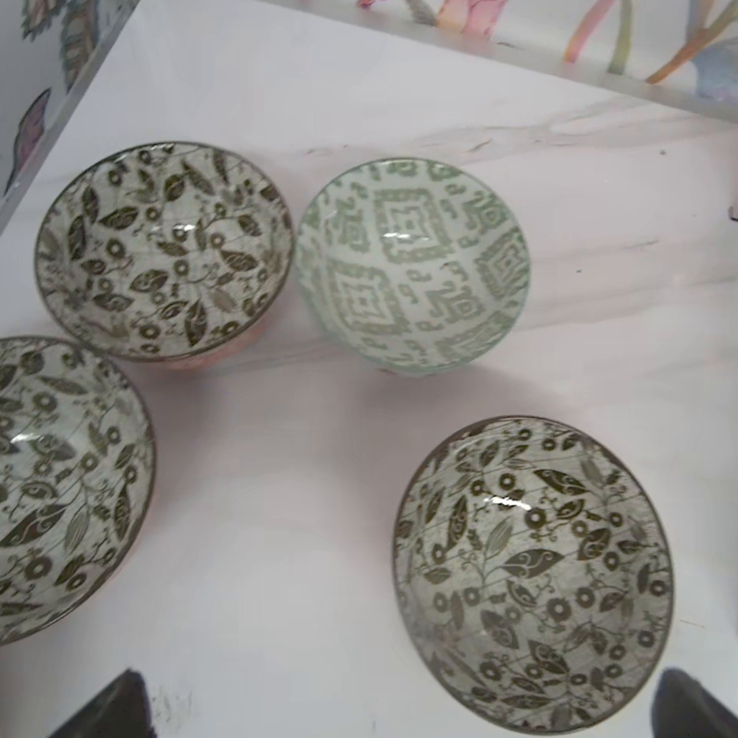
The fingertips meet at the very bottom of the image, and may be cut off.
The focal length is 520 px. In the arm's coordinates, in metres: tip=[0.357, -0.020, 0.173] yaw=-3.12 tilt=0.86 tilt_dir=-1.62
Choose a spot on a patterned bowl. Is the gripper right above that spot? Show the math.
Patterned bowl: pixel (530, 576)
Where the gripper would land: (372, 666)
Offset right in the picture: about 0.077 m
Offset up in the picture: about 0.037 m
Picture right, in the arm's axes = (cos(yaw), sin(yaw)) = (cos(-3.12), sin(-3.12)) = (-1.000, -0.022)
Picture up, in the arm's axes = (-sin(yaw), cos(yaw)) = (0.022, -1.000)
Move = offset right * picture right + offset up * picture up = 0.077 * (-1.000, -0.022) + 0.037 * (0.022, -1.000) = (-0.076, -0.039) m
Goal = tip + move = (0.357, -0.020) + (-0.076, -0.039) = (0.281, -0.059) m
Distance to move = sqrt((-0.076)^2 + (-0.039)^2) = 0.085 m
Lined up (within 0.02 m)? 0.085 >= 0.02, so no
